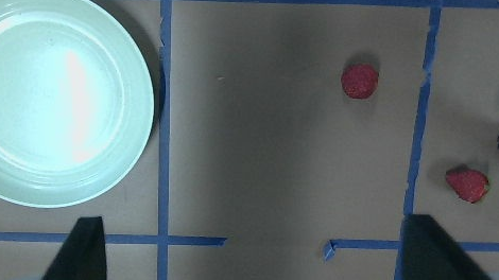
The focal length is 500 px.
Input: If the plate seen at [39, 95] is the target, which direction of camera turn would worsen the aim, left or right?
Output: Right.
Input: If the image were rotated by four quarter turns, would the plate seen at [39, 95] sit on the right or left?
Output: Left.
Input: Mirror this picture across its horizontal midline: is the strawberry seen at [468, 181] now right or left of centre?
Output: Right.
